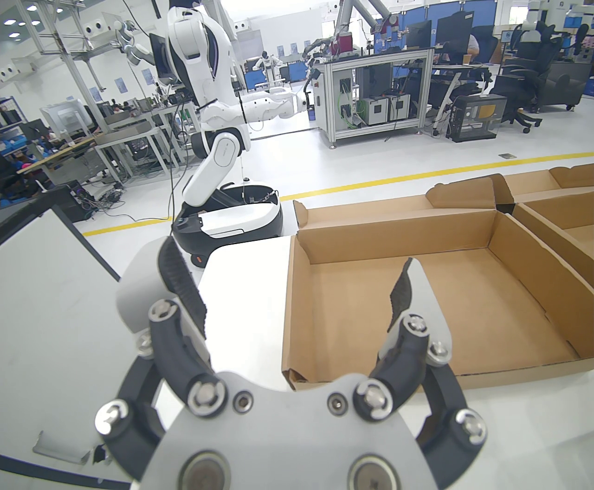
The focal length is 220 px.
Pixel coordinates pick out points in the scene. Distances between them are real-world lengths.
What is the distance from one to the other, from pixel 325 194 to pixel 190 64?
1448 millimetres

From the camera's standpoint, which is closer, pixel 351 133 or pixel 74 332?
pixel 74 332

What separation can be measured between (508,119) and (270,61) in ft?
12.957

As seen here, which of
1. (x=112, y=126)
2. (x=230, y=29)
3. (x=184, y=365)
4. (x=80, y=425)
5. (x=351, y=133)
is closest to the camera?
(x=184, y=365)

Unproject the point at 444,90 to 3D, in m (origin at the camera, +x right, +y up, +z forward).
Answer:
(1.950, 1.986, 2.625)

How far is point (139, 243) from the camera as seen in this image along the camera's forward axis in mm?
2005

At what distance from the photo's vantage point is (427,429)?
0.067 metres

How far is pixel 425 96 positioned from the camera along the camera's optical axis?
2.676 meters

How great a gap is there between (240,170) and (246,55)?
3022 mm

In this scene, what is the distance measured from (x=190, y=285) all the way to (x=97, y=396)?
508 millimetres

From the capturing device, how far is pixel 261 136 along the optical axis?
3807 mm

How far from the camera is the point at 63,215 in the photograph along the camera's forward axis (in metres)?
0.409

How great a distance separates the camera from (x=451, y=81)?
98.53 inches

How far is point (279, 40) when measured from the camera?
13.210 ft

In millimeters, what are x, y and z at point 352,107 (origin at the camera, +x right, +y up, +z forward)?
(820, 1813, 2794)

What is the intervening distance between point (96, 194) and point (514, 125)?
5914 mm

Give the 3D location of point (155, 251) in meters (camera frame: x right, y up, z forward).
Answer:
(-0.059, -0.001, 0.096)

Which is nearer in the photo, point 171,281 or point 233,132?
point 171,281

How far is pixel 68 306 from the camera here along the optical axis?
0.383 m

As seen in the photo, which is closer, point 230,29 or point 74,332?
point 74,332

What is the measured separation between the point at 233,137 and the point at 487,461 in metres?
1.355

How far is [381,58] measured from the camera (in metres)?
2.405

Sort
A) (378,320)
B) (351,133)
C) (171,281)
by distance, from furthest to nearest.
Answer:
(351,133)
(378,320)
(171,281)
